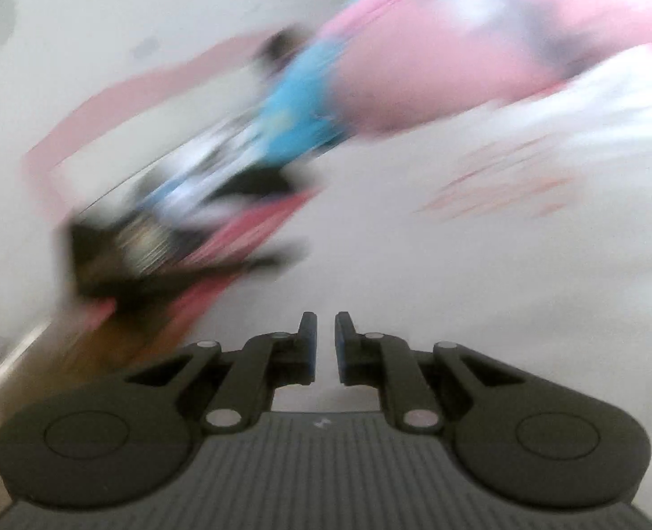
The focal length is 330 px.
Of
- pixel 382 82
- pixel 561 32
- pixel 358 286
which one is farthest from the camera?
pixel 382 82

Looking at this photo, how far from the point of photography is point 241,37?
4.263ft

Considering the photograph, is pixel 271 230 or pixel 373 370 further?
pixel 271 230

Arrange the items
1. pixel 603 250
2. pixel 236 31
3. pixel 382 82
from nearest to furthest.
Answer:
pixel 603 250, pixel 382 82, pixel 236 31

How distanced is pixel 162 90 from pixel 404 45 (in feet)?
3.46

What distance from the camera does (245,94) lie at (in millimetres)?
1293

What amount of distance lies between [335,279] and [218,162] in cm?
84.2

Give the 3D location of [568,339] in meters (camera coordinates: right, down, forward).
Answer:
(0.094, 0.031, 0.103)

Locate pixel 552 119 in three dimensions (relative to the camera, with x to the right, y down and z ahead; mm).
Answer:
(259, -159, 289)

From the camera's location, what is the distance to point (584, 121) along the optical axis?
0.24m

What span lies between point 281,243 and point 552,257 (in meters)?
0.27

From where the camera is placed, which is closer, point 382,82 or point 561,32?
point 561,32

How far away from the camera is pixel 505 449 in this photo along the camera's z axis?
0.04 meters

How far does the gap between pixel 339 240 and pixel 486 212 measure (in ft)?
0.42

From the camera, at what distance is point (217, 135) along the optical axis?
3.255ft

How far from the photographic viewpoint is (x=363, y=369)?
86 mm

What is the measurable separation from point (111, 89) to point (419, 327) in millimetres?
1347

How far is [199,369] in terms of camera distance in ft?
0.23

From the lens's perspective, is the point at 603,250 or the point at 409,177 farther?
the point at 409,177

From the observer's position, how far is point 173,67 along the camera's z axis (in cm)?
110.4

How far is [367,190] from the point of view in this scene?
36.9cm

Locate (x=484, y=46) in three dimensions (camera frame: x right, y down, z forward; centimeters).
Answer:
(23.9, -31.9, 37.7)

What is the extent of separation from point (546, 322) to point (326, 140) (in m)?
0.62
